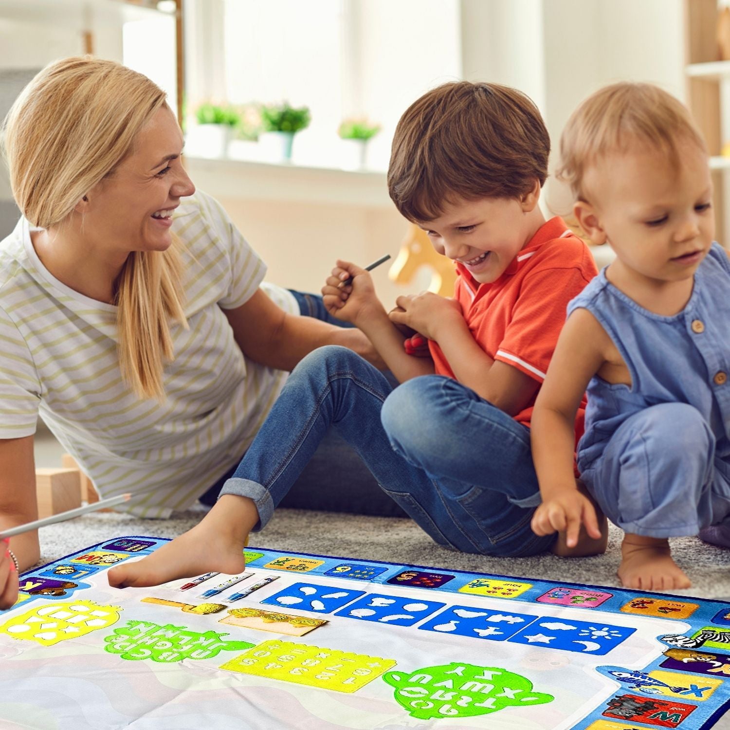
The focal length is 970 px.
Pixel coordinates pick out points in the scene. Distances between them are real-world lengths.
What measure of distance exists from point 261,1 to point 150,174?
2.21 metres

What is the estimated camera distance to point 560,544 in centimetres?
110

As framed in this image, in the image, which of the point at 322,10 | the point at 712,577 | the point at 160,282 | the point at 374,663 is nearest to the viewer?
the point at 374,663

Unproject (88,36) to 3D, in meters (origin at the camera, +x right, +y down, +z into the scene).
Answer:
(-0.63, -0.75, 2.22)

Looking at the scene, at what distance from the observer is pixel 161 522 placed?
1.36 meters

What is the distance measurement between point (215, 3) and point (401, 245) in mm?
997

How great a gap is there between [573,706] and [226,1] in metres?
2.71

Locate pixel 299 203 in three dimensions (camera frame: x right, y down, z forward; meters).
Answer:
(-0.21, -0.52, 3.08)

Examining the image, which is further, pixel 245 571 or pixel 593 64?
pixel 593 64

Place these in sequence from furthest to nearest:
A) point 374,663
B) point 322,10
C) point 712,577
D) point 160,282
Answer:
point 322,10 → point 160,282 → point 712,577 → point 374,663

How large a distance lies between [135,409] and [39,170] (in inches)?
12.3

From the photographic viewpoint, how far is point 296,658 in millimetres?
807

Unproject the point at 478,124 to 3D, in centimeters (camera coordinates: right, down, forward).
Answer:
(12, -26, 103)

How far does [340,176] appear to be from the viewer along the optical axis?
10.2 feet

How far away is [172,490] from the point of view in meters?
1.38

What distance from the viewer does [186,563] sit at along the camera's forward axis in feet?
3.24

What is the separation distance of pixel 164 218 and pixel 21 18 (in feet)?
4.10

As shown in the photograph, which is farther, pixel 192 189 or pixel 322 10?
pixel 322 10

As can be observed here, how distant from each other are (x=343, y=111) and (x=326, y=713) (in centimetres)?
297

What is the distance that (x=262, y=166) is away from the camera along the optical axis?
2.79 m

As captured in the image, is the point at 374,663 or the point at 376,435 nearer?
the point at 374,663

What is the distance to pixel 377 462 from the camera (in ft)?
3.66

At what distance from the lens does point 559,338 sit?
950 mm
